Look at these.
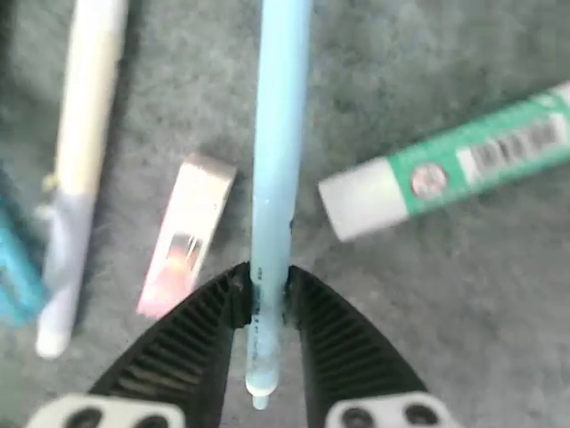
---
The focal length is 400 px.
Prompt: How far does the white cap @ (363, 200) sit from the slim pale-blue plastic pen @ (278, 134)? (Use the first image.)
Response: 3.7 cm

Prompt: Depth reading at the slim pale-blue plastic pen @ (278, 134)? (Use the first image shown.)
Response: 9.7 cm

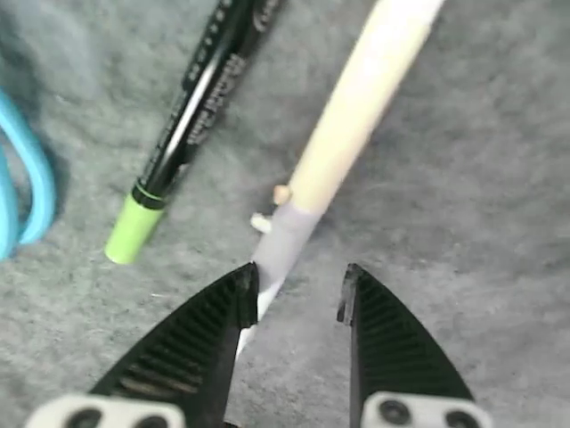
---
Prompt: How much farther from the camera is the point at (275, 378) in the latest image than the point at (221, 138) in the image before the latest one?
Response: 3.6 cm

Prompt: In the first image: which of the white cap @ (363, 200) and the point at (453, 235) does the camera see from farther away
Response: the point at (453, 235)

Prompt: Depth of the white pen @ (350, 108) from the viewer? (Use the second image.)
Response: 9.4 cm

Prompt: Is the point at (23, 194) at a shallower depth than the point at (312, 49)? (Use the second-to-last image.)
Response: no

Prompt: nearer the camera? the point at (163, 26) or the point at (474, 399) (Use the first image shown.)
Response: the point at (163, 26)

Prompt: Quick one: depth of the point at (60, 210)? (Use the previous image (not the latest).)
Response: 13.7 cm

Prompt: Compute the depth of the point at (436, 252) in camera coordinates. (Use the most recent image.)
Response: 12.6 cm

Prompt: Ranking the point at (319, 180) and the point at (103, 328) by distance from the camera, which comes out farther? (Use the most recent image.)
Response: the point at (103, 328)

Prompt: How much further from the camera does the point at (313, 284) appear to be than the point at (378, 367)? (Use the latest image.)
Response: 4.8 cm

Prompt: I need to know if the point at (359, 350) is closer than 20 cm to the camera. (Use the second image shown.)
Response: yes

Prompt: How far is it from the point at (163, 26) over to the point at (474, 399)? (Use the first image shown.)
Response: 18.9 cm

